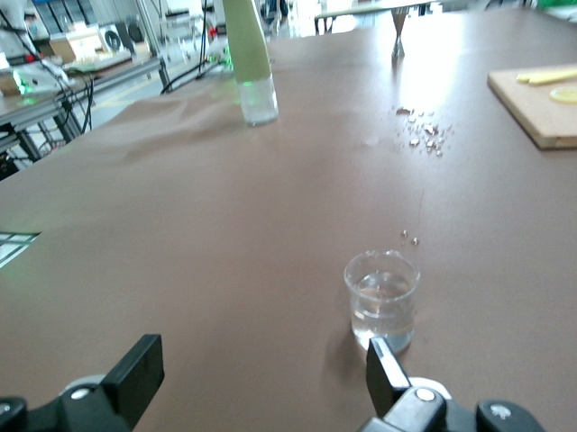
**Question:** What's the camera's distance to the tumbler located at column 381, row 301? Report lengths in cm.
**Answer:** 22.7

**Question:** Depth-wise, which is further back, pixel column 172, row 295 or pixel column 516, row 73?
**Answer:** pixel column 516, row 73

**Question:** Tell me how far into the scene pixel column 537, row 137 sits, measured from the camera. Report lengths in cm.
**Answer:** 45.9

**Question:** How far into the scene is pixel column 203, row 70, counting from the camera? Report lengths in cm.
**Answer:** 116.7

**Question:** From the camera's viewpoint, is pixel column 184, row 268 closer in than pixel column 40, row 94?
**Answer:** yes

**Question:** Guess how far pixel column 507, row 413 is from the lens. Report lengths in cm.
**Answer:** 9.4

